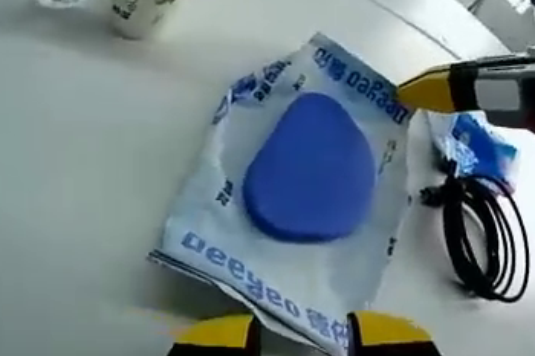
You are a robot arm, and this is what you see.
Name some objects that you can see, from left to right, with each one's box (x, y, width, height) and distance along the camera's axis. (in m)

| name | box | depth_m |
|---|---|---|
| blue oval object | [243, 93, 133, 150] | 0.181 |
| black coiled cable | [420, 163, 110, 140] | 0.233 |
| blue plastic packaging bag | [426, 112, 92, 79] | 0.314 |

